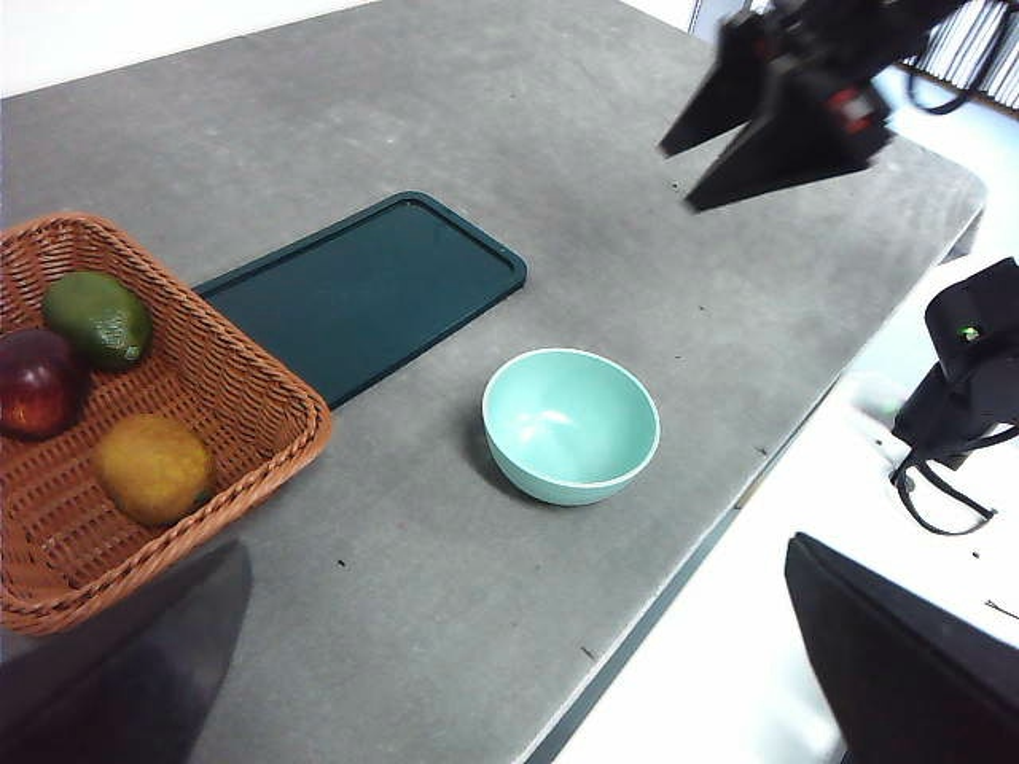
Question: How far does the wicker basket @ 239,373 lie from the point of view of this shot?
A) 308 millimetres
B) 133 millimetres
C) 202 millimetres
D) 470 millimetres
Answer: D

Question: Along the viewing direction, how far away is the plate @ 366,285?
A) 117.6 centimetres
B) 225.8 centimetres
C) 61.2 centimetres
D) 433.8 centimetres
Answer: C

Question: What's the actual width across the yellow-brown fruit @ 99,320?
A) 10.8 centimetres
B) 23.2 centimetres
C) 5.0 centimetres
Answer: C

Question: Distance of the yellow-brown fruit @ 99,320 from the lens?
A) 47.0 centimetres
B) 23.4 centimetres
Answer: A

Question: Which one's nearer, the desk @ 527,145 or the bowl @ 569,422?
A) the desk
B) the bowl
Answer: B

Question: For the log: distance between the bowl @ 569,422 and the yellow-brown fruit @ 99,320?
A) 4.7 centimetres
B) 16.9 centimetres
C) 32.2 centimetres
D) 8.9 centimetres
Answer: C

